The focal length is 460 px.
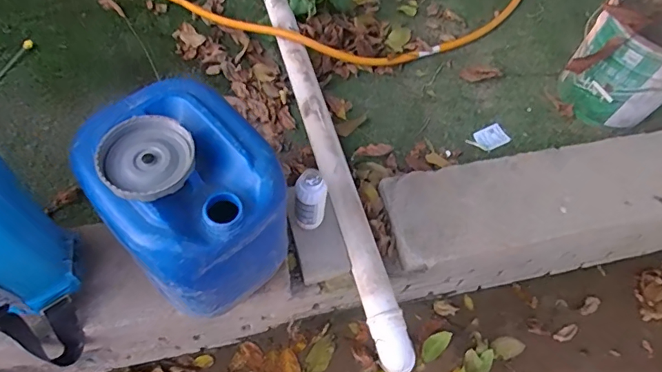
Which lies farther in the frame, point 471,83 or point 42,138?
point 471,83

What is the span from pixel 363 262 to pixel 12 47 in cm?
120.3

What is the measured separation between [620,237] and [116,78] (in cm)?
156.7

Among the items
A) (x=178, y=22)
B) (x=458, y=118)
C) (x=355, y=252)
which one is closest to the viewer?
(x=355, y=252)

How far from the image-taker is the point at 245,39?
152.1cm

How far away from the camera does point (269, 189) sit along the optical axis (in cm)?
71.7

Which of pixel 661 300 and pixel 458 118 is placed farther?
pixel 661 300

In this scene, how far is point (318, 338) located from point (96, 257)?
0.682 m

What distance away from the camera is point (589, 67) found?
1.281m

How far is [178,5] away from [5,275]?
1.077m

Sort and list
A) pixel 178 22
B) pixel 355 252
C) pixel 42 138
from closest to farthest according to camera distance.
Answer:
pixel 355 252 < pixel 42 138 < pixel 178 22

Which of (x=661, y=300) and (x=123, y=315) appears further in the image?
(x=661, y=300)

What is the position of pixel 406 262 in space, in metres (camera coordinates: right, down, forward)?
(0.180, 0.184, 1.104)

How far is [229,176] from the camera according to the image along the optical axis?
734 millimetres

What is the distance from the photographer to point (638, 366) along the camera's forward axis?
1.447 meters

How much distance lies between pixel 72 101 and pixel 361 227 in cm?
88.8

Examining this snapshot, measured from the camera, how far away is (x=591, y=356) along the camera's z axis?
1.445 meters

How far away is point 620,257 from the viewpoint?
158.1cm

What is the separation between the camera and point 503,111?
1414mm

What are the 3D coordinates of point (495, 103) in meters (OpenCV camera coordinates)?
(0.509, -0.255, 1.432)

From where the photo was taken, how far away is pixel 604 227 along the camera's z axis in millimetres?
1240

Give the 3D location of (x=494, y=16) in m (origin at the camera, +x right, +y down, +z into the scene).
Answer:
(0.573, -0.595, 1.617)

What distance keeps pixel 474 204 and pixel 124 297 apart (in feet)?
2.729
